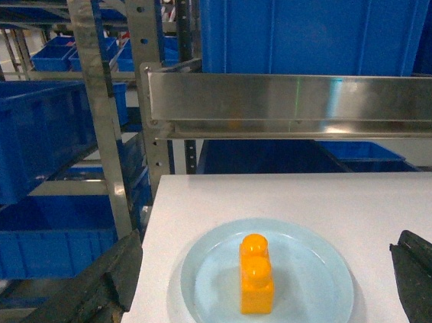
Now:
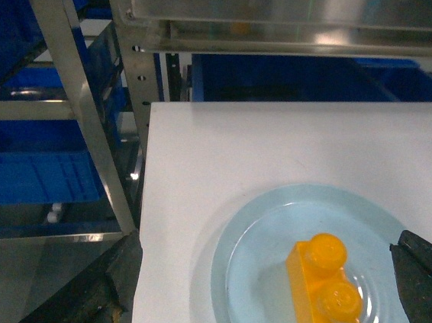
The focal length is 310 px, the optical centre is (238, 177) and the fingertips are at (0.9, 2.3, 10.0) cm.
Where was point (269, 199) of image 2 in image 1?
[231, 228]
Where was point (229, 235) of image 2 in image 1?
[199, 248]
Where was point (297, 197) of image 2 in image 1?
[252, 228]
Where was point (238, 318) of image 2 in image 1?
[199, 298]
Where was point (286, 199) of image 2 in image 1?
[244, 229]
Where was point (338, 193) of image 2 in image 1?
[282, 224]
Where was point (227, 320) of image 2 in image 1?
[191, 299]
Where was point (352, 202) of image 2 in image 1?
[292, 230]
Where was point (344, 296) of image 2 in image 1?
[262, 265]
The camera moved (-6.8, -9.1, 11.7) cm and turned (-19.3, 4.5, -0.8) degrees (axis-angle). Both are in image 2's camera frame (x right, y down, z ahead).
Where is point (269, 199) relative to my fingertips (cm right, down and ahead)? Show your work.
Same point in image 1: (231, 228)
Lens distortion: small
Corrected for the turn = (231, 228) rotated by (19.3, -4.5, 0.8) degrees = (206, 122)
Disparity in y = 122 − 199 = -77 px
Pixels from centre = 122 − 177 = -55 px
Depth = (focal length × move down − pixels from centre × move ahead) ÷ disparity = (310 × (-9.1) − (-55) × 11.7) ÷ (-77) = (-2821 − (-643.5)) ÷ (-77) = -2177.5 ÷ (-77) = 28.3 cm
Right of the camera = (x − centre x) × depth ÷ focal length = (269 − 238) × 28.3 ÷ 310 = 2.8 cm
Down from the camera = (y − centre y) × depth ÷ focal length = (199 − 177) × 28.3 ÷ 310 = 2.0 cm
From the fingertips = (right, down, depth) − fingertips = (2.8, 2.0, 28.3) − (0.9, 2.3, 10.0) = (1.9, -0.3, 18.3) cm
If I closed now, would that point be between the fingertips? no
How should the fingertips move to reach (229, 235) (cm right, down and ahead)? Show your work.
Same point in image 1: (199, 248)
Lens distortion: small
Corrected for the turn = (199, 248) rotated by (19.3, -4.5, 0.8) degrees = (174, 142)
Disparity in y = 142 − 235 = -93 px
Pixels from centre = 142 − 177 = -35 px
Depth = (focal length × move down − pixels from centre × move ahead) ÷ disparity = (310 × (-9.1) − (-35) × 11.7) ÷ (-93) = (-2821 − (-409.5)) ÷ (-93) = -2411.5 ÷ (-93) = 25.9 cm
Right of the camera = (x − centre x) × depth ÷ focal length = (229 − 238) × 25.9 ÷ 310 = -0.8 cm
Down from the camera = (y − centre y) × depth ÷ focal length = (235 − 177) × 25.9 ÷ 310 = 4.8 cm
From the fingertips = (right, down, depth) − fingertips = (-0.8, 4.8, 25.9) − (0.9, 2.3, 10.0) = (-1.7, 2.5, 15.9) cm
If I closed now, would that point be between the fingertips? no
